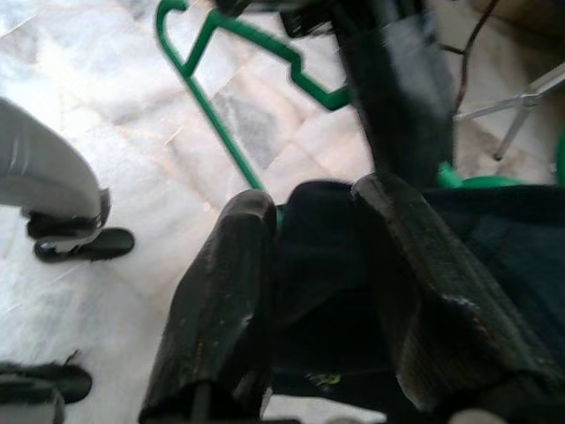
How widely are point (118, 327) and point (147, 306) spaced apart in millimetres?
66

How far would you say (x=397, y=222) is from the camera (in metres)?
0.069

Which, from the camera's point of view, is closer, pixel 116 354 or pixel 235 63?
pixel 116 354

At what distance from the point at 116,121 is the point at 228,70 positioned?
0.333 meters

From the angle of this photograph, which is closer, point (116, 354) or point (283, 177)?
point (116, 354)

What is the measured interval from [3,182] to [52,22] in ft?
2.563

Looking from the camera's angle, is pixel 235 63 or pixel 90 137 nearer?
pixel 90 137

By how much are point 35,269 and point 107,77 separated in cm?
47.6

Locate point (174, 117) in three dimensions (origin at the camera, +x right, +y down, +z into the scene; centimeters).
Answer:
(-27.3, -22.7, 89.5)

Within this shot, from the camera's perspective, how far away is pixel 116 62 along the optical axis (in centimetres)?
88.1

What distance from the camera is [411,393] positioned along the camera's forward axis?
68 millimetres

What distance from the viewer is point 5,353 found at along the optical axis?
0.635m

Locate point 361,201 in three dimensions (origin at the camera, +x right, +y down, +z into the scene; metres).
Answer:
(0.019, -0.002, 0.086)

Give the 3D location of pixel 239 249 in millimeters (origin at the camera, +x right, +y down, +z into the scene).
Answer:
(-8, 7, 64)

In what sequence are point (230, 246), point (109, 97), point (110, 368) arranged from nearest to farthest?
point (230, 246) < point (110, 368) < point (109, 97)

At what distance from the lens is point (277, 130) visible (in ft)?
3.215

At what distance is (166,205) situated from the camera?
82.8 centimetres

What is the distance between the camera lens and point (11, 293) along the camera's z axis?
2.163ft

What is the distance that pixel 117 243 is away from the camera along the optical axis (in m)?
0.727

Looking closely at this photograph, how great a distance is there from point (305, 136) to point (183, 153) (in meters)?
0.339

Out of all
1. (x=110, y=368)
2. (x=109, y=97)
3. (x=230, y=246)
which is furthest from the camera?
(x=109, y=97)

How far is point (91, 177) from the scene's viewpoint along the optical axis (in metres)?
0.416
